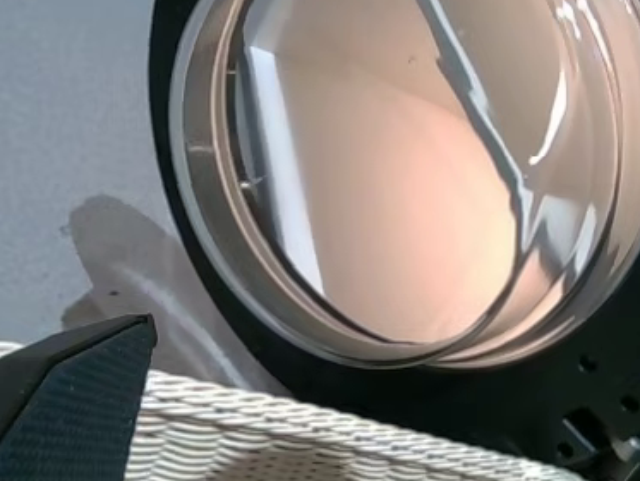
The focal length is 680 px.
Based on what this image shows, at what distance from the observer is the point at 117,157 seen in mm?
874

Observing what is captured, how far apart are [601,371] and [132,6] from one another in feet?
3.188

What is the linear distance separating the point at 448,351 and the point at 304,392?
20.1 centimetres

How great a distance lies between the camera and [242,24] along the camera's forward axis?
0.404 meters

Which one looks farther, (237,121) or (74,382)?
(237,121)

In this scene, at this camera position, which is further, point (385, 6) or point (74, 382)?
point (385, 6)

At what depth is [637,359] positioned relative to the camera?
0.345 m

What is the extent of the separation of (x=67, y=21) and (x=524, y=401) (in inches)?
34.26

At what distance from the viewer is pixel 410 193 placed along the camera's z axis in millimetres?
373

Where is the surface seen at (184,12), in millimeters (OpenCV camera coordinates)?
(-89, -150, 459)

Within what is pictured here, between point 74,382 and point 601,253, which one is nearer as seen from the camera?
point 74,382

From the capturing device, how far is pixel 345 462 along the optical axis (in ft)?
0.918

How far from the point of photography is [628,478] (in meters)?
0.387

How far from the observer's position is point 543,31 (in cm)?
30.2

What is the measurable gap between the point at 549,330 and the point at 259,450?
0.184 meters

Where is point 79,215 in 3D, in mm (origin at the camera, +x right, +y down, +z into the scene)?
(-270, -28, 783)

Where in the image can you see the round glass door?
(419,112)

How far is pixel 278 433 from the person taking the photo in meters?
0.254
